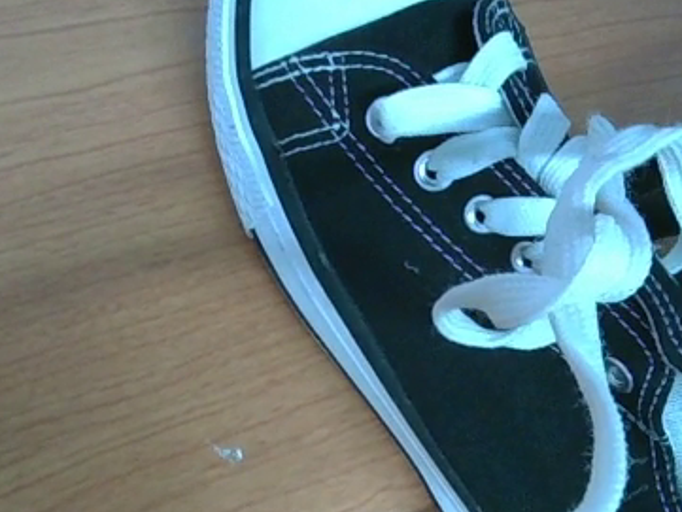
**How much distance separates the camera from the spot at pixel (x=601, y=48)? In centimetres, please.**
Roughly 25.8 cm from the viewpoint.

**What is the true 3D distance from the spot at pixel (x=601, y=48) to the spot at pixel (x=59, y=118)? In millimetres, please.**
About 176 mm.

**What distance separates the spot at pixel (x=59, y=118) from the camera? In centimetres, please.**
Around 20.5 cm.

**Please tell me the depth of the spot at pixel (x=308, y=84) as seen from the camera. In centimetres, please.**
18.7 cm, roughly.

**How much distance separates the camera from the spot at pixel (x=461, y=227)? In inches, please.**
7.2 in from the camera.

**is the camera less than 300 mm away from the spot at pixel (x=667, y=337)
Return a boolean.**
True

